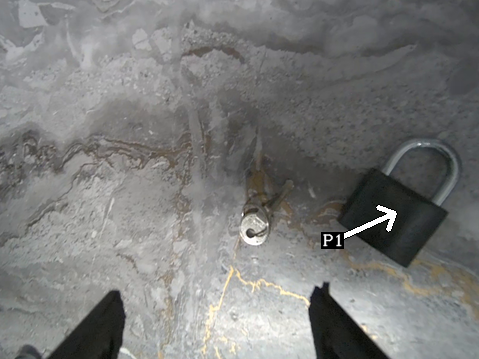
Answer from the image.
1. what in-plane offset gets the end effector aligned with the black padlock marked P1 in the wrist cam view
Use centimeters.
7.6 right, 1.9 up
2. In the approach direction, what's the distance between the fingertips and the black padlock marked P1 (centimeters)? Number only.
2.5
